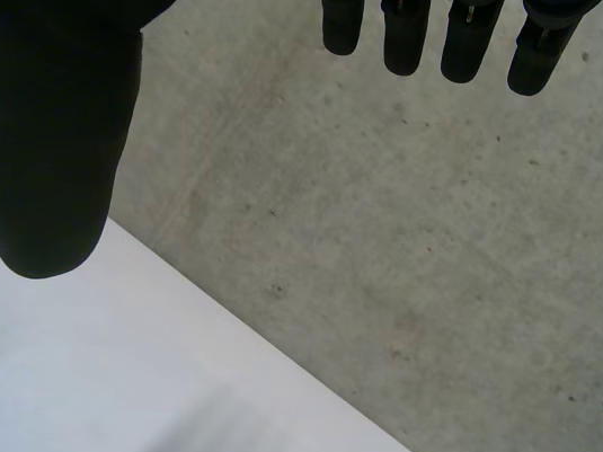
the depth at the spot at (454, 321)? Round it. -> 25 inches
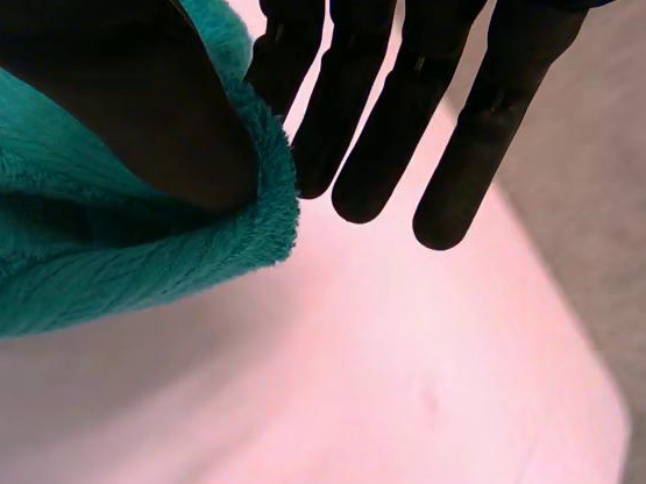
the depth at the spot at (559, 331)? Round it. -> 25 inches
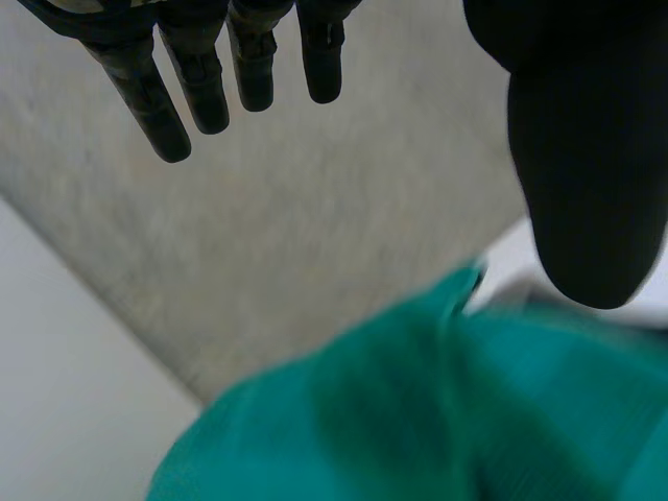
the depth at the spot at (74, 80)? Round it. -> 22 inches
